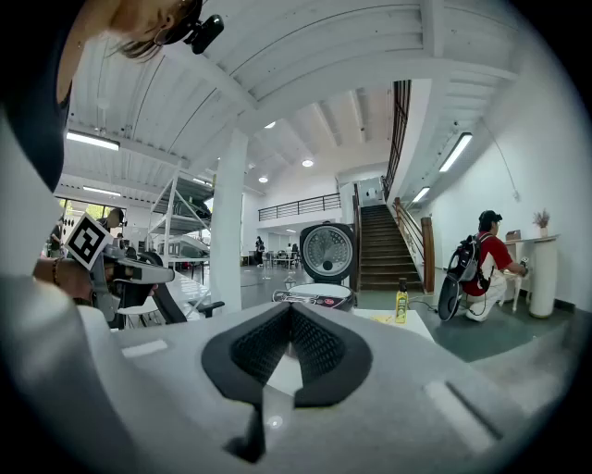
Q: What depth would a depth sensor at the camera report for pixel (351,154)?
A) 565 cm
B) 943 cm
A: A) 565 cm
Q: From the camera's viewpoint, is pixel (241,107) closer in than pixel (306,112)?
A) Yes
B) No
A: A) Yes
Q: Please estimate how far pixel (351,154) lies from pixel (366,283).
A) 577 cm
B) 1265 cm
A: A) 577 cm
